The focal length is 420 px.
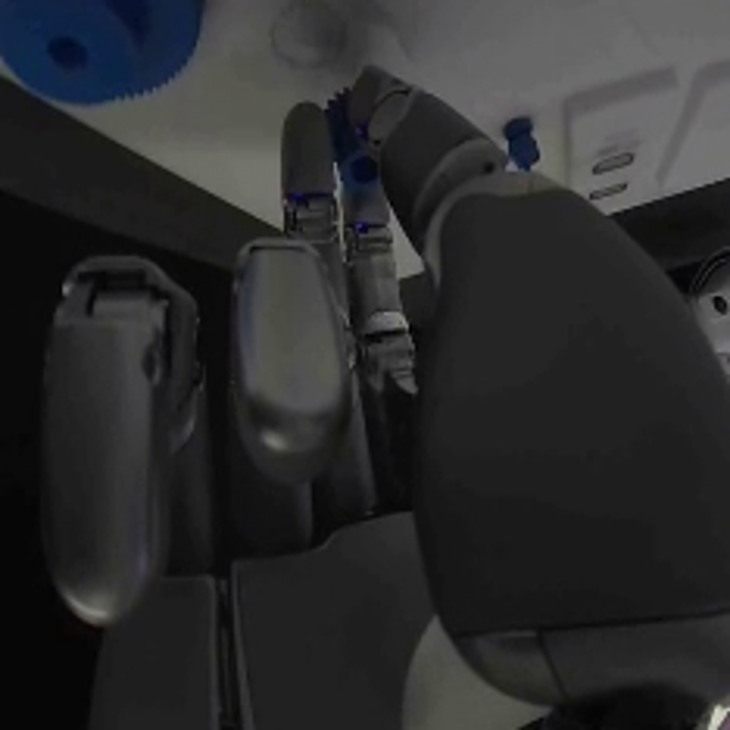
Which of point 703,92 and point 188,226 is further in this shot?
point 188,226

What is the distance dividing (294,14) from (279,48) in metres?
0.013

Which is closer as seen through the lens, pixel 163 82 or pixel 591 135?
pixel 163 82

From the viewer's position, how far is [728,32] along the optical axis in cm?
9.8

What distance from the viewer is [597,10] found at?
98mm

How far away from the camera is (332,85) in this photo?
13.0cm

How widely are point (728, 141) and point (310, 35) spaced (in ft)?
0.788

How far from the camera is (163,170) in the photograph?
6.46 inches

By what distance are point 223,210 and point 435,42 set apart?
0.471 ft

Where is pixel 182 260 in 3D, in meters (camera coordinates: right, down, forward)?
(-0.122, -0.051, 0.263)

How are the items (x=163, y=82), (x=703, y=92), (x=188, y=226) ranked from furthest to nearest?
1. (x=188, y=226)
2. (x=703, y=92)
3. (x=163, y=82)

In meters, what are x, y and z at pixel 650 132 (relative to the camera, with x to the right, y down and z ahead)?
(0.137, -0.087, 0.156)

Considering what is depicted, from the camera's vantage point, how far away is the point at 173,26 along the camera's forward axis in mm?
83

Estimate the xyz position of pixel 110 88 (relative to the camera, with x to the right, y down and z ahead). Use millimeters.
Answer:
(-69, -52, 89)

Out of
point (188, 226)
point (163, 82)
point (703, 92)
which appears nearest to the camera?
point (163, 82)

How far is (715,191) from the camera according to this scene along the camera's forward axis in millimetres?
263

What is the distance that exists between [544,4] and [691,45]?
0.291 feet

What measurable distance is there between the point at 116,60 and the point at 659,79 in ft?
0.629

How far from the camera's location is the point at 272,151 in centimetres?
16.2

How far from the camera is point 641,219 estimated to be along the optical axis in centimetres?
30.9

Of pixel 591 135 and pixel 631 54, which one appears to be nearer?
pixel 631 54

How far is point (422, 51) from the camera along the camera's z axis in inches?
3.93

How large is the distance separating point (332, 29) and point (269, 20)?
0.019 meters
